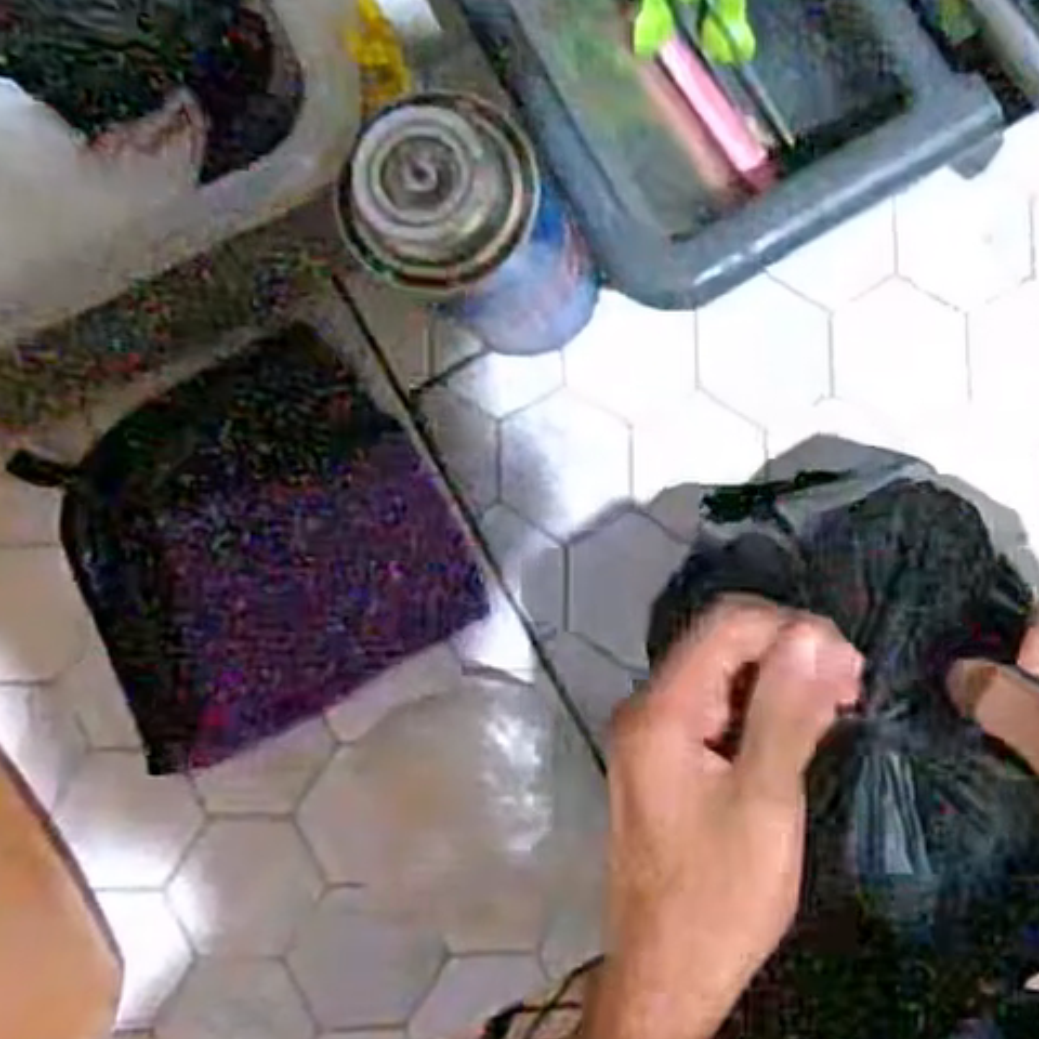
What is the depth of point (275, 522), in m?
0.60
